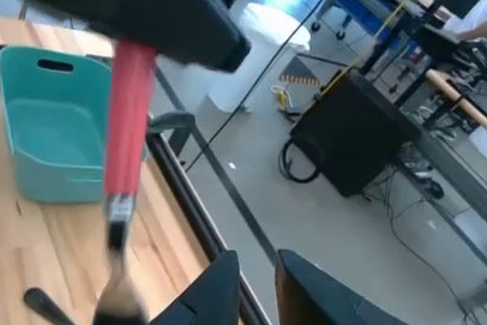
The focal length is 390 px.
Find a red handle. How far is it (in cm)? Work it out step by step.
Position in the image: (134, 55)
Endpoints: (122, 193), (135, 43)
Span in the image = √((135 - 122)² + (193 - 43)²) = 151 px
Physical span ≈ 4.9 cm
Distance from the camera = focal length · physical span / span in the image = 390 · 4.9 / 151 = 12.7 cm
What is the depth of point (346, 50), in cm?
443.3
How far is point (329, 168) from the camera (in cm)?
246.1
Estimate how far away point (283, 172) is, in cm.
236.3
